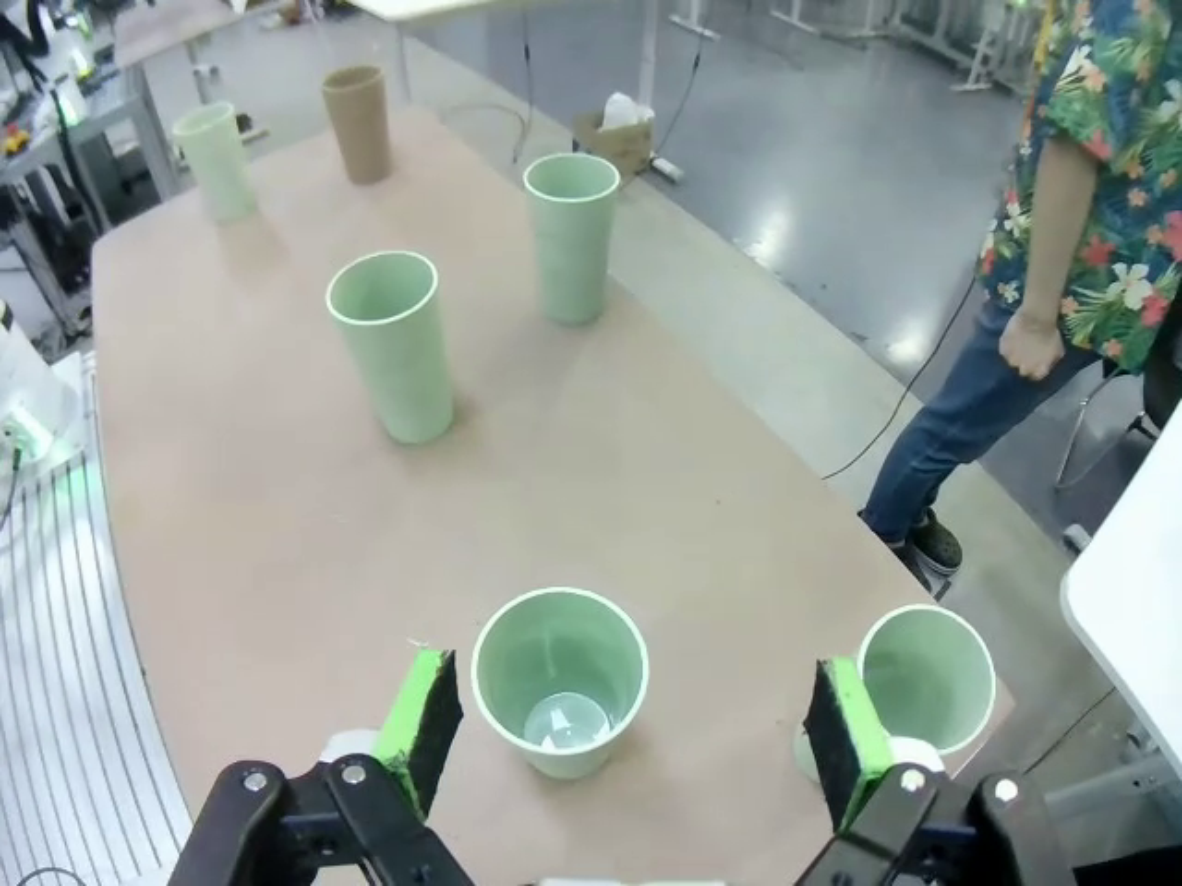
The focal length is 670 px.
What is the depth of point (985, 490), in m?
1.614
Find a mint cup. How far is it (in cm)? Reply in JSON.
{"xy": [926, 663], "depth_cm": 35.5}
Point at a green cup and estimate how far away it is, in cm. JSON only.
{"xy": [399, 277], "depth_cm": 52.3}
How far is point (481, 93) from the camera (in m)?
2.996
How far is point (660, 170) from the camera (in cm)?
250.4
